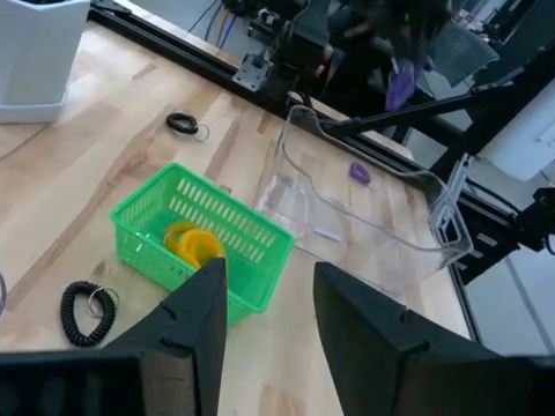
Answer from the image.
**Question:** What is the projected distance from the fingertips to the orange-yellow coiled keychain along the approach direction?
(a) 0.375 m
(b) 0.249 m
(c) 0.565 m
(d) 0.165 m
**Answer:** b

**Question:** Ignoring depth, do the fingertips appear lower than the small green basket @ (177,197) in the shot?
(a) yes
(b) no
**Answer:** a

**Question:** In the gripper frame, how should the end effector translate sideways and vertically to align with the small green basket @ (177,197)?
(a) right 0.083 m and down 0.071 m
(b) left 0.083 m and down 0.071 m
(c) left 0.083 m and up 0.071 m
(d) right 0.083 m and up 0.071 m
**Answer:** b

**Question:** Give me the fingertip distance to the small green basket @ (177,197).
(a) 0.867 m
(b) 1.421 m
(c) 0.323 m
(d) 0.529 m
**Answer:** c

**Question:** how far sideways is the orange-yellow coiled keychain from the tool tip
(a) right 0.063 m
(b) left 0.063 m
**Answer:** b

